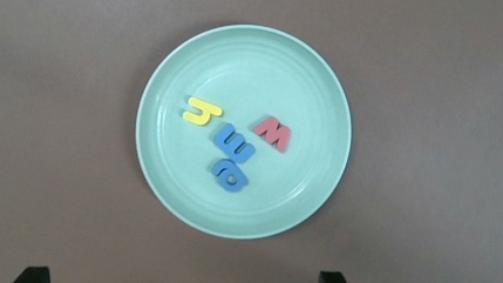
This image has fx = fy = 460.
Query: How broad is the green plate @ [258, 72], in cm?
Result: 19.9 cm
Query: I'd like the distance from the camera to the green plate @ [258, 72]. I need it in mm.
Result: 437 mm
